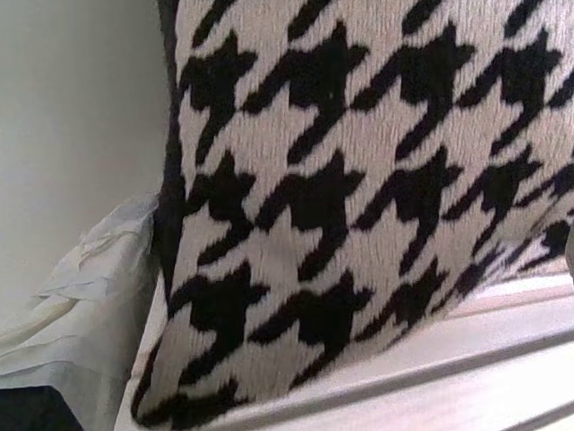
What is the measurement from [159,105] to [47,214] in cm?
5.2

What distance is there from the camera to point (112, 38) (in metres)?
0.185

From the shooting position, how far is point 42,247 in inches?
6.79

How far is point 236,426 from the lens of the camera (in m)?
0.200

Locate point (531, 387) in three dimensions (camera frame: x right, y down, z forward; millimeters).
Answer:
(139, 97, 295)

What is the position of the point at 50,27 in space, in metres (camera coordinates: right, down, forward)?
(-0.073, -0.058, 0.176)

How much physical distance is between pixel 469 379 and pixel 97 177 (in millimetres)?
201

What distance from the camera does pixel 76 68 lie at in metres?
0.180

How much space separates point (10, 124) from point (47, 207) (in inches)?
1.05

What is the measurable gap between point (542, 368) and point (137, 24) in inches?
10.71

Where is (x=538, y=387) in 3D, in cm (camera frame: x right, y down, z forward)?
(14.4, 9.8, 29.7)

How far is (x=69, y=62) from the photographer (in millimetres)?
179

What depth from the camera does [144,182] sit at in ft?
0.621

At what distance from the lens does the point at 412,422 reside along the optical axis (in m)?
0.248

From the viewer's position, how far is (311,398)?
8.58 inches

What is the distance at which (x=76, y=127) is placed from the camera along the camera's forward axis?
17.9 cm
